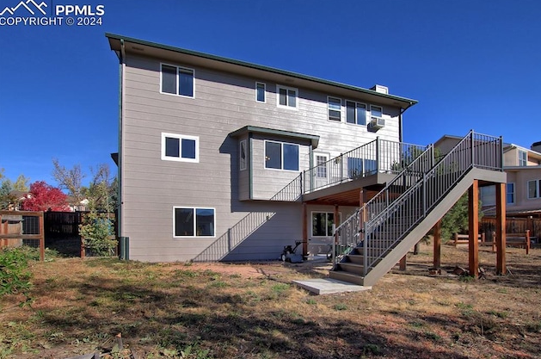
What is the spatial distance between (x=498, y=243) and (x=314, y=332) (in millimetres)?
7826

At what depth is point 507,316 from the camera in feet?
17.8

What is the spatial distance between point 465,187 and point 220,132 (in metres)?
8.61

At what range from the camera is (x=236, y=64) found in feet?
43.3

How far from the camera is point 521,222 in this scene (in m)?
21.4

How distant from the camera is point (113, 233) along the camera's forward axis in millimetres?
12324

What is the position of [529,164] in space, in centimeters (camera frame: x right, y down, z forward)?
(2183, -124, 2863)

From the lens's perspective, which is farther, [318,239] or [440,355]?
[318,239]

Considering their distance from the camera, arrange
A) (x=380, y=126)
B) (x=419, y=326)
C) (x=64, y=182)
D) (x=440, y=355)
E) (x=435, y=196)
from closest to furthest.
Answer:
(x=440, y=355), (x=419, y=326), (x=435, y=196), (x=380, y=126), (x=64, y=182)

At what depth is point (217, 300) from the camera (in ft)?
20.9

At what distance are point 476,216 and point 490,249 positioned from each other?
12.1 metres

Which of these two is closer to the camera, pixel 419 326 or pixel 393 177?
pixel 419 326

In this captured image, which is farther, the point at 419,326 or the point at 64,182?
the point at 64,182

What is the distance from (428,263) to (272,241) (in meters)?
5.87

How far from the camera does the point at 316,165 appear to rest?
14874 millimetres

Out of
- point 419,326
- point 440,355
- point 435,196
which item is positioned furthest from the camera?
point 435,196

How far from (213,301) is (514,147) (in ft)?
95.8

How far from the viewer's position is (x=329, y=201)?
553 inches

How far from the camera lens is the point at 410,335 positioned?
4526 millimetres

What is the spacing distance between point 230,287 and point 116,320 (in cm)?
298

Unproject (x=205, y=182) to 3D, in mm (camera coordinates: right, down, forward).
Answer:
(-2478, 128, 12924)

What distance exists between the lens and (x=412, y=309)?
19.1ft

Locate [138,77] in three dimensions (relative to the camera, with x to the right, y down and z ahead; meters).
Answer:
(-4.68, -3.61, 12.12)
